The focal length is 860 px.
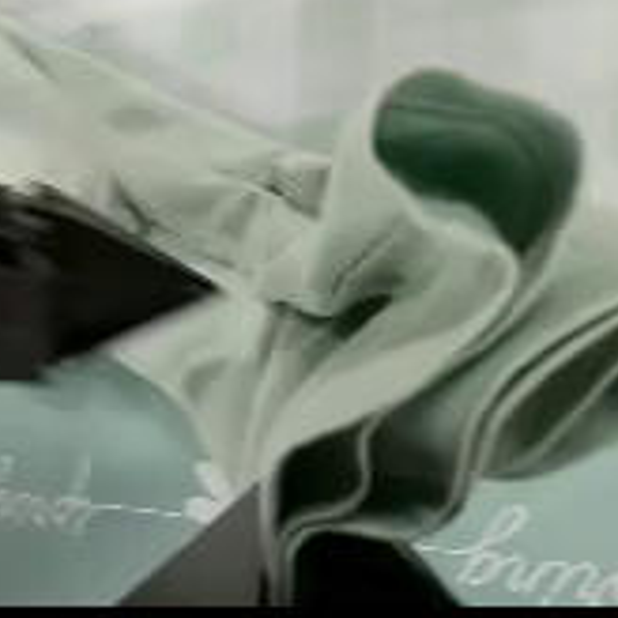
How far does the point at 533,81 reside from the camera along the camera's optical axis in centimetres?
40.3

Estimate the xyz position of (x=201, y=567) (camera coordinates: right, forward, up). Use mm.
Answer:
(-18, 142, -43)

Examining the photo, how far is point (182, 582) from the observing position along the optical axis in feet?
0.445

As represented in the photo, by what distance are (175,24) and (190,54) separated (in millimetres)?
23

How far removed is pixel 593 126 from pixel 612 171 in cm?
2.3

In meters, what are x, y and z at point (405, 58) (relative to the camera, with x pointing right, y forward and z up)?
(0.047, 0.434, 0.124)

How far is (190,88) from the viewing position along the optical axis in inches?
19.30

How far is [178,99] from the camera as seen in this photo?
19.24 inches

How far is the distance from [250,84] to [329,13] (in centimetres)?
5.6

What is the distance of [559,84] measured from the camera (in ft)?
1.305

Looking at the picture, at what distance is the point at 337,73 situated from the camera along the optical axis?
0.450 metres

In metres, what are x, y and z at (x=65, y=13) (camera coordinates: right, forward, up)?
(-0.152, 0.542, 0.185)

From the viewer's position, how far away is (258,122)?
0.466 meters

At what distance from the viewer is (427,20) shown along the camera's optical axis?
43.1 cm

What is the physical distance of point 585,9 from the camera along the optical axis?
39.5cm
